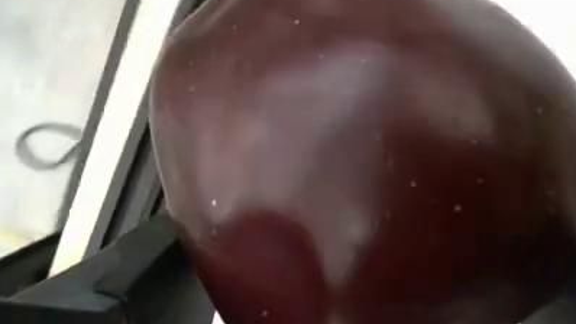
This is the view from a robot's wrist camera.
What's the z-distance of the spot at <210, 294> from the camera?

7.6 cm.

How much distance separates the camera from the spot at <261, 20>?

6.6 cm.

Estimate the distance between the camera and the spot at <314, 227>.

6.1 cm.

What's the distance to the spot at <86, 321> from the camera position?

5.7 cm.

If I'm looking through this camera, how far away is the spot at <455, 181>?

5.7 cm.

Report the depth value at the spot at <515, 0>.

14.7 cm.

